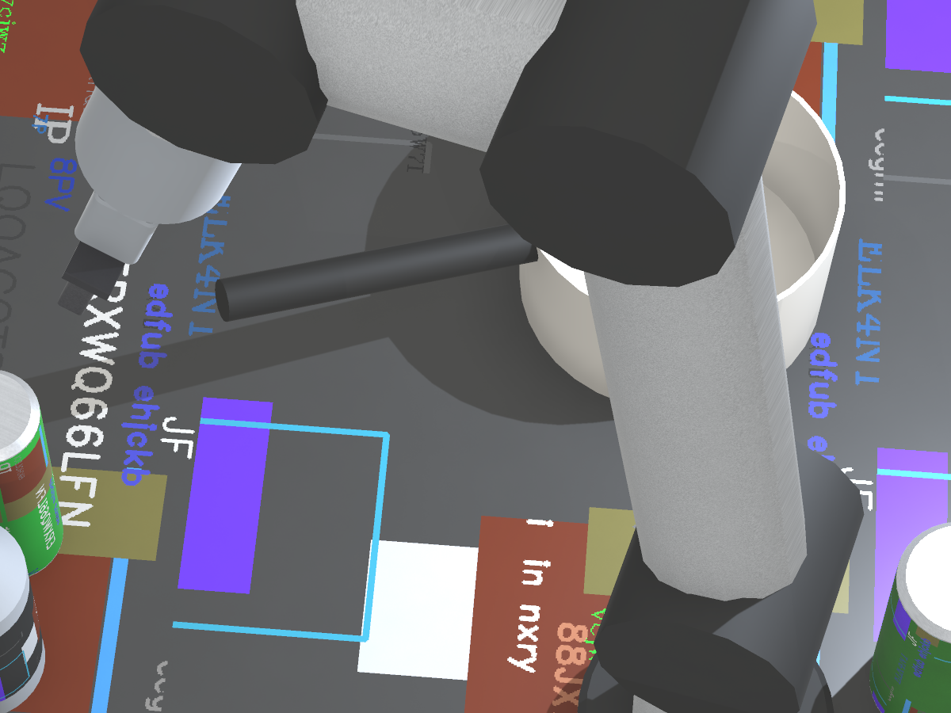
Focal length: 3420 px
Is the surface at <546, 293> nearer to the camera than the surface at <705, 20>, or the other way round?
The surface at <705, 20>.
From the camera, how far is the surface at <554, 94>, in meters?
About 1.21 m.
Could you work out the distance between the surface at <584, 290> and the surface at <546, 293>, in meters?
About 0.04 m.
